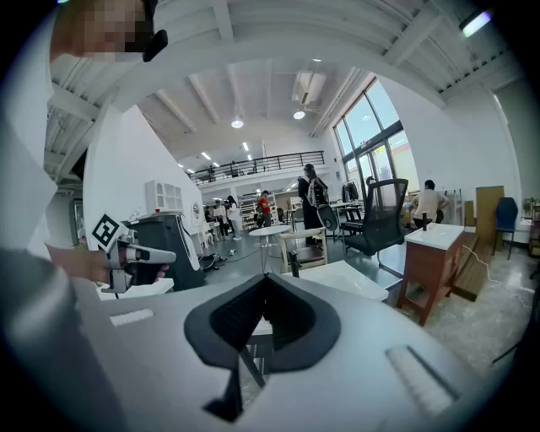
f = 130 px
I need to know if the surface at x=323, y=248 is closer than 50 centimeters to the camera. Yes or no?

No

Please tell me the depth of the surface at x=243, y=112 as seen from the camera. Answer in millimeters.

4816 millimeters

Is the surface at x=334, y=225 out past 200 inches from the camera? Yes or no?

No

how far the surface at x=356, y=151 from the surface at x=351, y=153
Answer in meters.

0.293 meters

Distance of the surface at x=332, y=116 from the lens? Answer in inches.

179.9 inches

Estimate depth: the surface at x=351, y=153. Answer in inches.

177.7 inches

